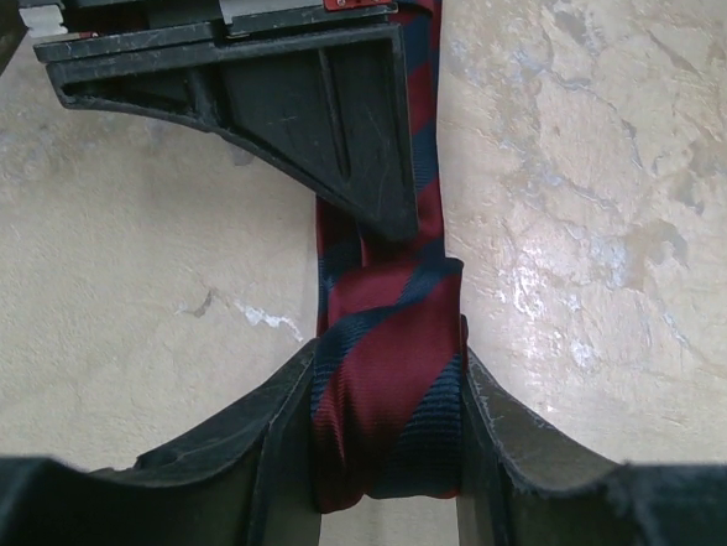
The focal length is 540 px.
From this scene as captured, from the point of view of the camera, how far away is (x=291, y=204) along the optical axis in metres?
0.228

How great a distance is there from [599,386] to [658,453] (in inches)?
1.33

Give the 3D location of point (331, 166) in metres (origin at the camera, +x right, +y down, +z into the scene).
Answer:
(-0.010, -0.034, 0.171)

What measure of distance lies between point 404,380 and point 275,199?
127 mm

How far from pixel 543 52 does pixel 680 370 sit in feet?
0.535

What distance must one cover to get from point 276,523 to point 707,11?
32.5 centimetres

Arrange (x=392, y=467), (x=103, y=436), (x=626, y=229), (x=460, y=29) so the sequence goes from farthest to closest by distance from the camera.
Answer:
1. (x=460, y=29)
2. (x=626, y=229)
3. (x=103, y=436)
4. (x=392, y=467)

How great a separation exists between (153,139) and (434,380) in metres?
0.175

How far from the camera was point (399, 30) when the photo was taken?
5.79 inches

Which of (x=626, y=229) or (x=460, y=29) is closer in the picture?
(x=626, y=229)

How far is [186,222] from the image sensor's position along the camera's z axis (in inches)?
8.86

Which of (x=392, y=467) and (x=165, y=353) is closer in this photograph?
(x=392, y=467)

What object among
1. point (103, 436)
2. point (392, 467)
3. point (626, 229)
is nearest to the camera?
point (392, 467)

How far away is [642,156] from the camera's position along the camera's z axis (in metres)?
0.239

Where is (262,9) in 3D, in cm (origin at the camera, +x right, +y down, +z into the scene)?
(-2.7, -7.1, 14.6)

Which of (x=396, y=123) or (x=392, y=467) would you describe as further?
(x=396, y=123)

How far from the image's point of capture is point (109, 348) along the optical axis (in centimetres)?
20.9

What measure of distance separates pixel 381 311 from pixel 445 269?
0.95 inches

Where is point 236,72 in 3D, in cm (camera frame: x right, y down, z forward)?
(-3.6, -5.8, 15.9)

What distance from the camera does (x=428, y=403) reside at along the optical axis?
12.2 cm

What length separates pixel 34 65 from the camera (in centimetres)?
24.6

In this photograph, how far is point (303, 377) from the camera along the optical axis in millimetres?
116

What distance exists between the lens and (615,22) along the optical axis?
10.35 inches
